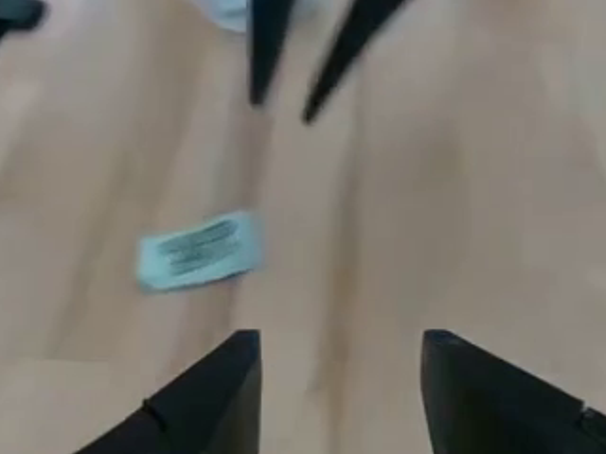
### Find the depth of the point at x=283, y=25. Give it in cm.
21.3 cm

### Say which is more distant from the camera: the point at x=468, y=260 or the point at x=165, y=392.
the point at x=468, y=260

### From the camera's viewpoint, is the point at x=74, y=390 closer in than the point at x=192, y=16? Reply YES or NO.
YES

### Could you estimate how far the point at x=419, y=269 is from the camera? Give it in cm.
26.3 cm

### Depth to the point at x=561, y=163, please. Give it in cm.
29.3 cm

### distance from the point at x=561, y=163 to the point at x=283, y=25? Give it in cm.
15.6 cm

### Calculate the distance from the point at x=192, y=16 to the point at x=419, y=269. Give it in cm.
22.2 cm

